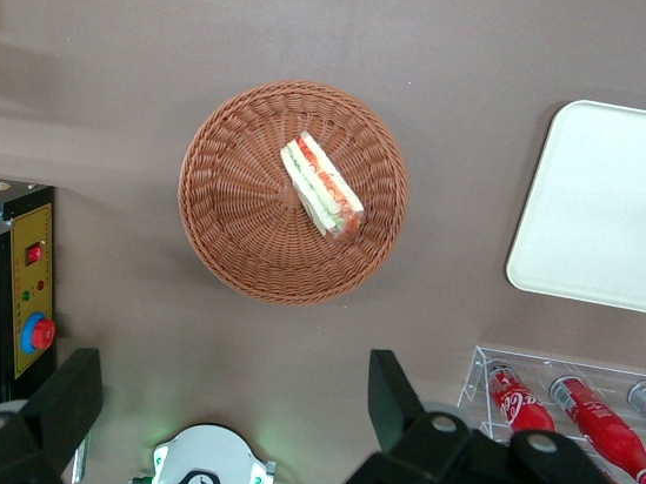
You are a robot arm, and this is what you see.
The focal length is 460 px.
What depth would a depth sensor at the camera report for the sandwich, in m? Answer in a sentence.
=> The sandwich has a depth from the camera of 0.542 meters.
Can the hand, opened 0.5 meters, get around the basket?
=> yes
I want to know how far the sandwich @ (321, 185) is from the basket @ (234, 230). Report lengths in m. Answer in a sentence.
=> The 3D distance between the sandwich and the basket comes to 0.163 meters.
Estimate the distance between the camera and the basket. Report lengths in m. Answer in a sentence.
=> The camera's distance to the basket comes out to 0.645 meters.
